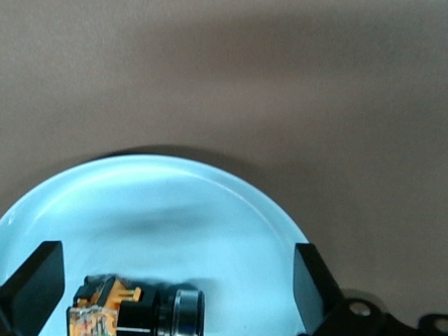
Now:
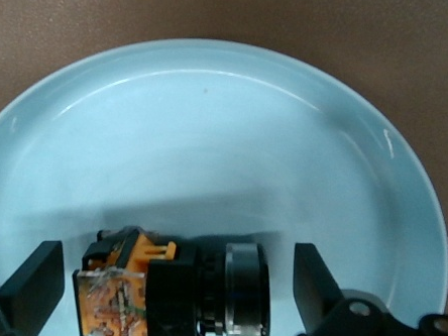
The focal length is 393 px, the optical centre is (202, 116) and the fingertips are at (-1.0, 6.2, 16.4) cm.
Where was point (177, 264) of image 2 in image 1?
[140, 305]
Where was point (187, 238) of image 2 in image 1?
[149, 284]
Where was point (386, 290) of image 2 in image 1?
[289, 330]
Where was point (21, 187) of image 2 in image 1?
[31, 242]
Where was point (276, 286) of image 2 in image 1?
[210, 322]
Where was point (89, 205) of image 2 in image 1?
[79, 257]
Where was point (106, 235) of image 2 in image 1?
[91, 280]
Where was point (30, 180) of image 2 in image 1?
[37, 236]
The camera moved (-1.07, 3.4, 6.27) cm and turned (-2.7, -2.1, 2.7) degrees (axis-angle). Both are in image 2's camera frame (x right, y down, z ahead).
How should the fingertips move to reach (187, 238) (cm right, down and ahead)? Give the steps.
Match in image 1: (149, 284)
Lens distortion: small
With the camera's turn undone = (149, 284) rotated by (2.7, 2.1, -2.7) degrees = (172, 264)
Shift in y = 264 - 238 = 26 px
Pixels from centre = 264 - 116 = 148 px
Depth = (focal length * move down - pixels from centre * move ahead) / shift = (393 * 3.4 - 148 * 6.27) / 26 = (1336.2 - 927.96) / 26 = 408.24 / 26 = 15.7 cm
Right of the camera = (x - centre x) * depth / focal length = (187 - 202) * 15.7 / 393 = -0.6 cm
Down from the camera = (y - centre y) * depth / focal length = (238 - 116) * 15.7 / 393 = 4.9 cm
From the fingertips = (right, down, depth) - fingertips = (-0.6, 4.9, 15.7) - (-1.0, 6.2, 16.4) = (0.4, -1.3, -0.7) cm
Between the fingers? maybe
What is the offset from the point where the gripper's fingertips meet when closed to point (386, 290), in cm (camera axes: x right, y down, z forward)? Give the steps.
Match in image 1: (289, 330)
Lens distortion: small
With the camera's turn undone = (289, 330) rotated by (2.7, 2.1, -2.7) degrees = (311, 304)
Shift in x = 311 - 386 = -75 px
Pixels from centre = 311 - 202 = 109 px
Depth = (focal length * move right - pixels from centre * move ahead) / shift = (393 * (-1.07) - 109 * 6.27) / (-75) = (-420.51 - 683.43) / (-75) = -1103.94 / (-75) = 14.7 cm
Right of the camera = (x - centre x) * depth / focal length = (386 - 202) * 14.7 / 393 = 6.9 cm
Down from the camera = (y - centre y) * depth / focal length = (290 - 116) * 14.7 / 393 = 6.5 cm
From the fingertips = (right, down, depth) - fingertips = (6.9, 6.5, 14.7) - (-1.0, 6.2, 16.4) = (7.9, 0.3, -1.7) cm
Between the fingers? no
